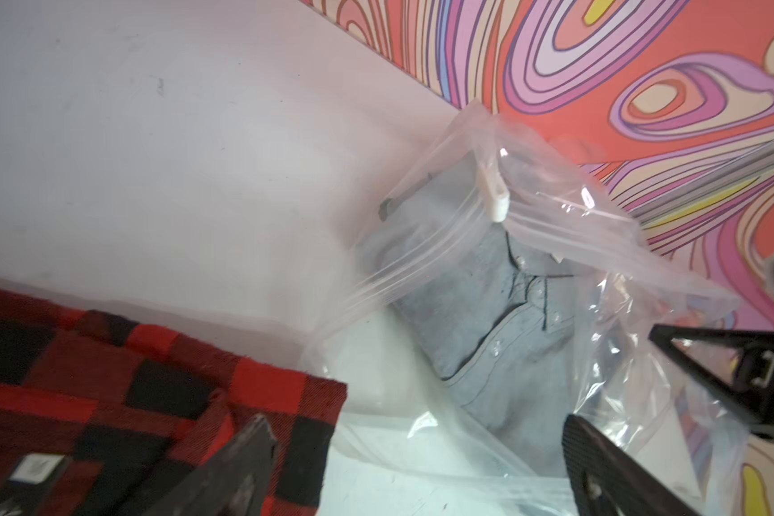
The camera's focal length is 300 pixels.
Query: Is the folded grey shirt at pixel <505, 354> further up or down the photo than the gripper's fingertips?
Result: up
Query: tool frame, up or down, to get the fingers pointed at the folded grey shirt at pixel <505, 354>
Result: down
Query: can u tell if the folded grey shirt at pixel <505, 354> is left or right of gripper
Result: right
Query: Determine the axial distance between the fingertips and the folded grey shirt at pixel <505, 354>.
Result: approximately 13.0 cm
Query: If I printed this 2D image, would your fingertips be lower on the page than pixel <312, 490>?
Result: no
